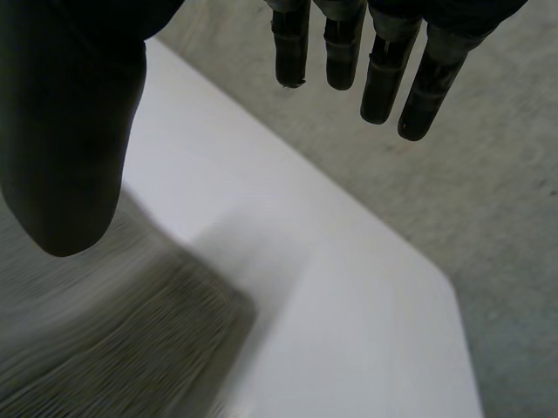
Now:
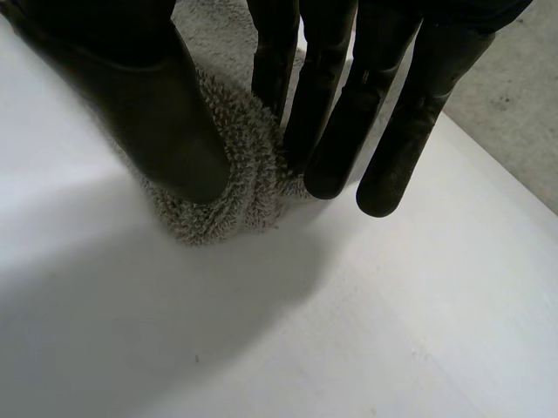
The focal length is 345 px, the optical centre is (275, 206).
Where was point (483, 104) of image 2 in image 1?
[270, 93]
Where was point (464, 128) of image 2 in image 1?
[259, 118]
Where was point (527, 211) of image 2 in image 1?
[299, 195]
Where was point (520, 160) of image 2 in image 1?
[309, 144]
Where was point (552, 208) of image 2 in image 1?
[341, 184]
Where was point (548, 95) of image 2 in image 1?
[318, 82]
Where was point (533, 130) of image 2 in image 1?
[313, 115]
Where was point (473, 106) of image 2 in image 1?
[263, 96]
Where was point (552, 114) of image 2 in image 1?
[324, 99]
